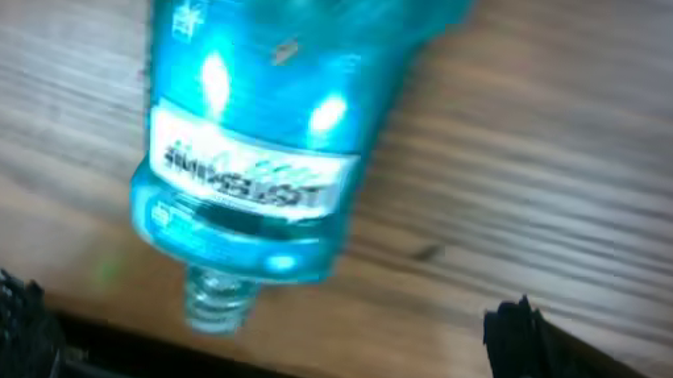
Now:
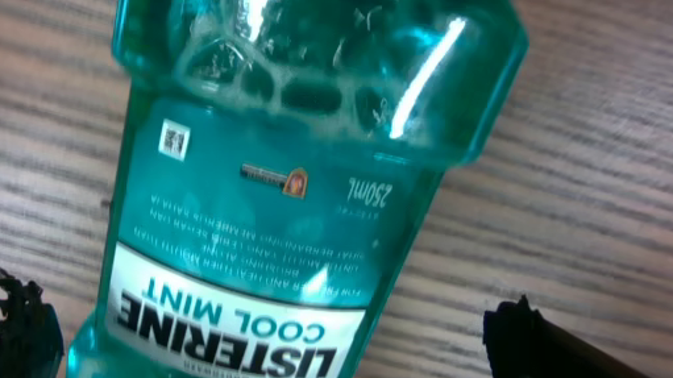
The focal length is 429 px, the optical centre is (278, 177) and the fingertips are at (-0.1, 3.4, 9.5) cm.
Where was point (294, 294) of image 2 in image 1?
[293, 141]
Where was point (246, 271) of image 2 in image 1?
[252, 123]
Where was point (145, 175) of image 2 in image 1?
[169, 50]
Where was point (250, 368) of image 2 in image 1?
[259, 197]
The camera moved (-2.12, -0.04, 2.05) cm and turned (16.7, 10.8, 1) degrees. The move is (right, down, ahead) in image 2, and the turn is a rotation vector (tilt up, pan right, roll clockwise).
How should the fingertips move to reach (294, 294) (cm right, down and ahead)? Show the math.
Same point in image 1: (293, 141)
Lens distortion: small
Without the rotation = (293, 141) rotated by (-16.7, -10.8, -1) degrees = (211, 269)
Parallax in x = 211 - 294 = -83 px
Pixels from centre = 211 - 278 = -67 px
Depth = (focal length * move right - pixels from centre * move ahead) / parallax = (429 * (-2.12) - (-67) * 2.05) / (-83) = (-909.48 - (-137.35)) / (-83) = -772.13 / (-83) = 9.3 cm
Right of the camera = (x - centre x) * depth / focal length = (294 - 278) * 9.3 / 429 = 0.3 cm
Down from the camera = (y - centre y) * depth / focal length = (294 - 177) * 9.3 / 429 = 2.5 cm
Offset = (right, down, depth) - fingertips = (0.3, 2.5, 9.3) - (-0.1, 3.4, 9.5) = (0.4, -0.9, -0.2) cm
If I closed now, would that point be between the fingertips? yes
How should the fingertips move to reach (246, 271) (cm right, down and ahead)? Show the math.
Same point in image 1: (252, 123)
Lens distortion: small
Without the rotation = (252, 123) rotated by (-16.7, -10.8, -1) degrees = (168, 251)
Parallax in x = 168 - 246 = -78 px
Pixels from centre = 168 - 278 = -110 px
Depth = (focal length * move right - pixels from centre * move ahead) / parallax = (429 * (-2.12) - (-110) * 2.05) / (-78) = (-909.48 - (-225.5)) / (-78) = -683.98 / (-78) = 8.8 cm
Right of the camera = (x - centre x) * depth / focal length = (246 - 278) * 8.8 / 429 = -0.7 cm
Down from the camera = (y - centre y) * depth / focal length = (271 - 177) * 8.8 / 429 = 1.9 cm
Offset = (right, down, depth) - fingertips = (-0.7, 1.9, 8.8) - (-0.1, 3.4, 9.5) = (-0.6, -1.5, -0.7) cm
If I closed now, would that point be between the fingertips? maybe
